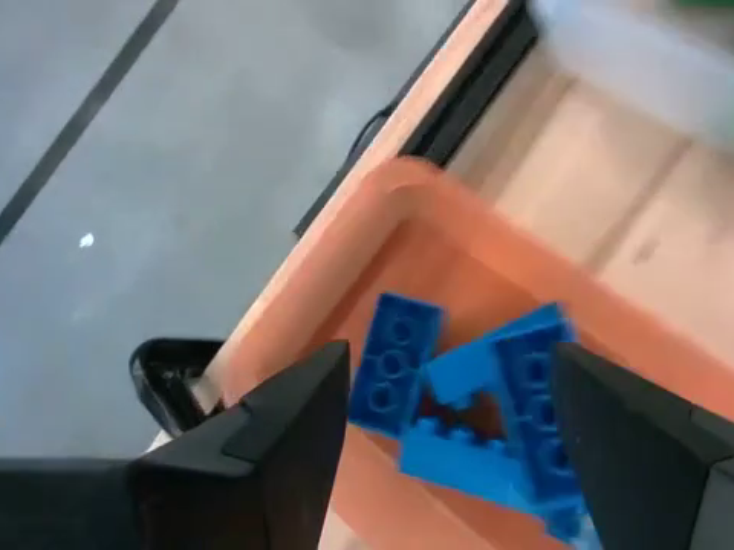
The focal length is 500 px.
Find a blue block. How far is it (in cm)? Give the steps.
Pixel: (404, 329)
Endpoints: (374, 430), (414, 300)
Size in the image = √((414 − 374)² + (430 − 300)²) = 136 px
True size ≈ 6.0 cm
Distance from the camera = focal length × true size ÷ size in the image = 500 × 6.0 ÷ 136 = 22.1 cm
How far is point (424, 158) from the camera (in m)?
0.254
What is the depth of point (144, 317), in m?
1.312
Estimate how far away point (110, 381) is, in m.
1.310
